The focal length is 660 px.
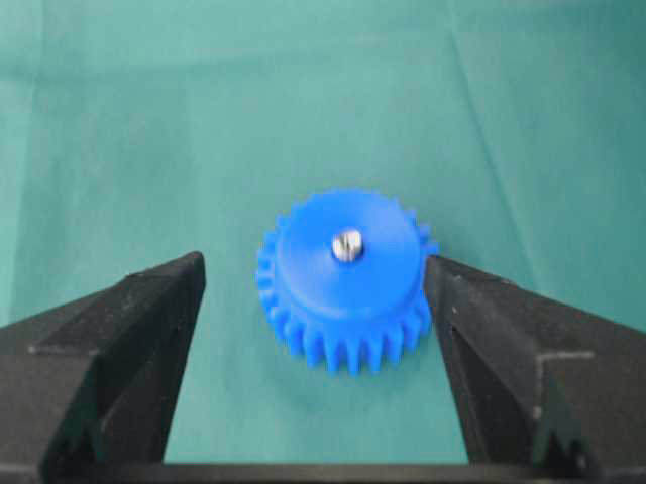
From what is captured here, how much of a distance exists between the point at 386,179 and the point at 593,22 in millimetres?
165

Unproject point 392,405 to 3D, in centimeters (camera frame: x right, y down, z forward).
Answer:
(3.1, 6.6, 28.1)

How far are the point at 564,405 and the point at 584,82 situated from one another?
12.43 inches

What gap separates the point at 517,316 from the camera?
11.2 centimetres

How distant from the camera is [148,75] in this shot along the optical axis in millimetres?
378

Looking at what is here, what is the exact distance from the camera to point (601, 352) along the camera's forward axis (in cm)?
9.7

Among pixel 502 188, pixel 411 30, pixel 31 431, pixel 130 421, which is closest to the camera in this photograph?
pixel 31 431

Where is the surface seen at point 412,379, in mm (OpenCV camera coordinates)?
(41, 56, 286)

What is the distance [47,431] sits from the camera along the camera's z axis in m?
0.08

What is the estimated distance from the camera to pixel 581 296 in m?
0.30

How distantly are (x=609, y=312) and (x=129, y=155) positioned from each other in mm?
251

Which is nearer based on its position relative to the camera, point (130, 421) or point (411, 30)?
point (130, 421)

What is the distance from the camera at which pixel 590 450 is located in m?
0.08

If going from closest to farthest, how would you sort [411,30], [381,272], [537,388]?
[537,388] < [381,272] < [411,30]

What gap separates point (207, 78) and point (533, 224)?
0.20 m

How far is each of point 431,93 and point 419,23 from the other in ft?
0.18

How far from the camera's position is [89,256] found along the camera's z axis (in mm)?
323

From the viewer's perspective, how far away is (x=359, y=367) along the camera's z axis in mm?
286

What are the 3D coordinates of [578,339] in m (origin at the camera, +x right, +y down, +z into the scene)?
(0.040, 0.014, 0.102)

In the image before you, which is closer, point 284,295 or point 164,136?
point 284,295

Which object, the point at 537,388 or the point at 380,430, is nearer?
the point at 537,388

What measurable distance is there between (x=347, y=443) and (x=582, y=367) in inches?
7.63

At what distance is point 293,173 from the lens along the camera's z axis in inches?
13.42
